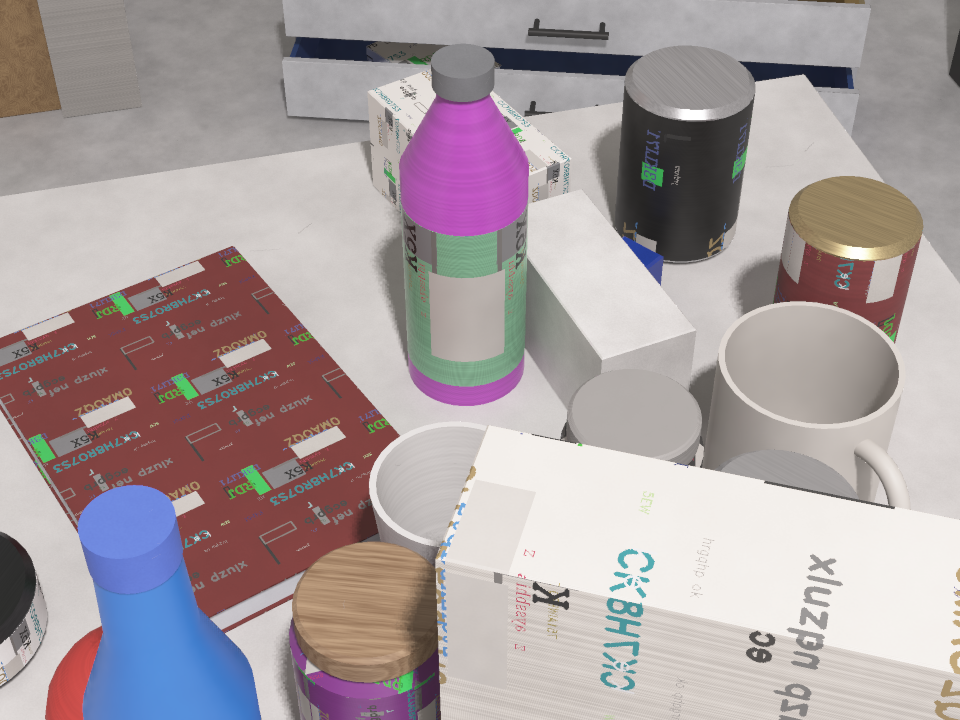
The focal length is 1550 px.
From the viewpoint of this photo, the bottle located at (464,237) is 762 mm away.
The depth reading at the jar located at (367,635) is 588 mm.
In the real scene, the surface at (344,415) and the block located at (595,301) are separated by 144 mm, point to point.
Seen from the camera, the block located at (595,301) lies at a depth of 803 mm.
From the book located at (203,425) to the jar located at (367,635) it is 253 mm.
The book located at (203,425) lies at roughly 809 mm from the camera.
